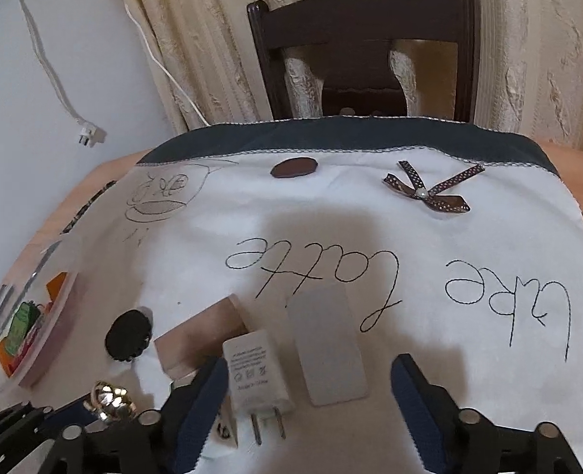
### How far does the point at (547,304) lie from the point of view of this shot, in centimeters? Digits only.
12.7

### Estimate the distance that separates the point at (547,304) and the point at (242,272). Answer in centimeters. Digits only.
21.1

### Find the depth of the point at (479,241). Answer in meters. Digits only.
0.175

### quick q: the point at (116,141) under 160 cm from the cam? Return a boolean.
True

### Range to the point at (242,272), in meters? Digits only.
0.209

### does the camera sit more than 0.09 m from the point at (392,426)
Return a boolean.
True

